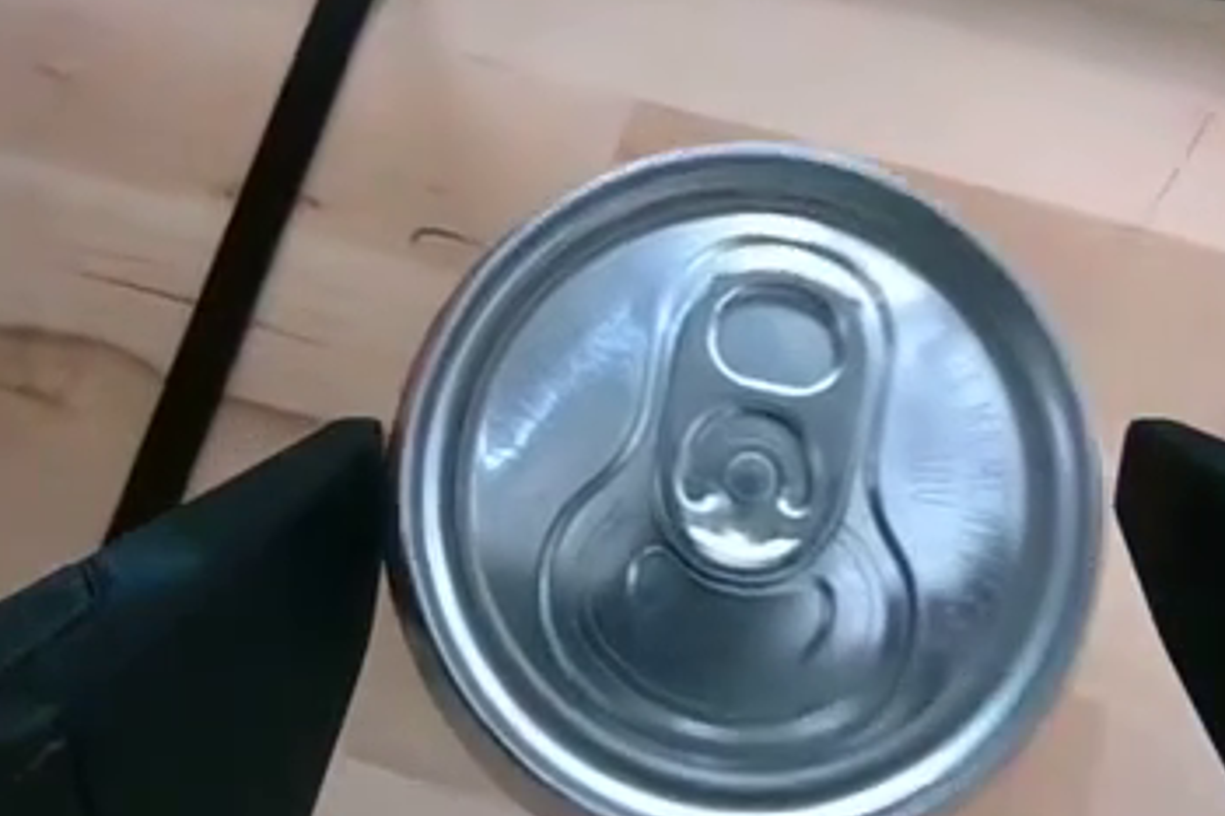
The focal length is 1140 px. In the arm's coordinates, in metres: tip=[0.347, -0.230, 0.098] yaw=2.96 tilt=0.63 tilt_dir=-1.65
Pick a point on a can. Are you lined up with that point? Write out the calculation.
Can: at (747, 527)
Spot straight below the gripper: (785, 476)
Gap right in the image: about -0.003 m
Gap up in the image: about -0.007 m
Image right, in the arm's axes = (cos(yaw), sin(yaw)) = (cos(2.96), sin(2.96)) = (-0.984, 0.181)
Image up, in the arm's axes = (-sin(yaw), cos(yaw)) = (-0.181, -0.984)
Move = gap right * image right + gap up * image up = -0.003 * (-0.984, 0.181) + (-0.007) * (-0.181, -0.984) = (0.004, 0.006) m
Target = tip + move = (0.347, -0.230) + (0.004, 0.006) = (0.351, -0.224) m
Length of the move = sqrt(0.004^2 + 0.006^2) = 0.007 m
Lined up (within 0.02 m)? 0.007 < 0.02, so yes
